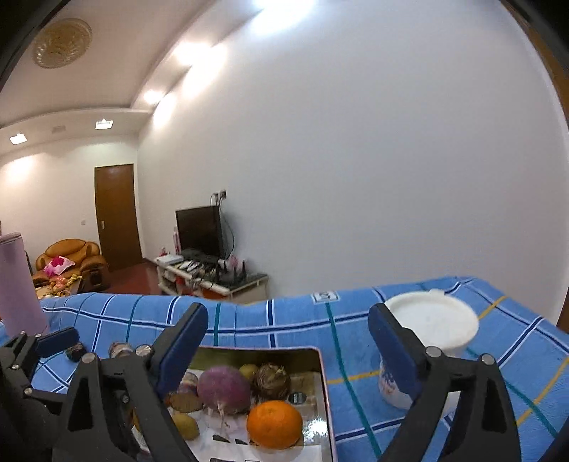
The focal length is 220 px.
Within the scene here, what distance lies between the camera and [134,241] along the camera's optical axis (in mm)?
3619

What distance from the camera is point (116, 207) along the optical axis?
10.687 ft

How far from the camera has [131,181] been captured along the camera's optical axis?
3.465 m

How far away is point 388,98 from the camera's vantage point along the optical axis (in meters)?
0.838

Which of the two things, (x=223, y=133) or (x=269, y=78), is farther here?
(x=223, y=133)

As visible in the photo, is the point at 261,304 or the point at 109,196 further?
the point at 109,196

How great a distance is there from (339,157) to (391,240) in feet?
1.732

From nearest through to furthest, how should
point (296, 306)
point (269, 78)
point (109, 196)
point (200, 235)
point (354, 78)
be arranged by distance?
point (296, 306), point (354, 78), point (269, 78), point (200, 235), point (109, 196)

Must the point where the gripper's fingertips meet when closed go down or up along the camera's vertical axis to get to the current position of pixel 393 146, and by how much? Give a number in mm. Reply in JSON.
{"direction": "up", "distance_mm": 524}

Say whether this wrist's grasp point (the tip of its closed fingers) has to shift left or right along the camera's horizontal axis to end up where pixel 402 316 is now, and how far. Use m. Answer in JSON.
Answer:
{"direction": "right", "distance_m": 0.108}

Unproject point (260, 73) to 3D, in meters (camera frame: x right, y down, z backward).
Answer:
(-0.204, -1.315, -1.289)

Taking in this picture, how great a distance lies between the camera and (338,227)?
3.949 ft

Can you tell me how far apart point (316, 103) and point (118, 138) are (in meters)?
4.297

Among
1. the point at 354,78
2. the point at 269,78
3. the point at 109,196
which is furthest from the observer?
the point at 109,196

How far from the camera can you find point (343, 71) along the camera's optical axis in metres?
0.929

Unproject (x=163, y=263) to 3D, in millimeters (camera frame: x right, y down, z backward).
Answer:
(-1280, 194, -2010)

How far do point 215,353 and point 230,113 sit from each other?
1.855m

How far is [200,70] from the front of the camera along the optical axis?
1.747 m

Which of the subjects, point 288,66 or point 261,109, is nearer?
point 288,66

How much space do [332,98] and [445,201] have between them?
82.9cm

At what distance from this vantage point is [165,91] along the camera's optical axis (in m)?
2.285

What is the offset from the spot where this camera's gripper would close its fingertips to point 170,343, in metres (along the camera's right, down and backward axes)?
(-0.049, 0.004, 0.055)

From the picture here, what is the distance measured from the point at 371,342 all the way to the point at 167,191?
296.9 centimetres

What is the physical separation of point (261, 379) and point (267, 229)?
53.84 inches

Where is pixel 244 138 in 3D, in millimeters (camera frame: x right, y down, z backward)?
(-327, -820, -1517)

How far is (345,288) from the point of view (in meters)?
1.249

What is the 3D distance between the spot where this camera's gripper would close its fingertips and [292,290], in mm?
1401
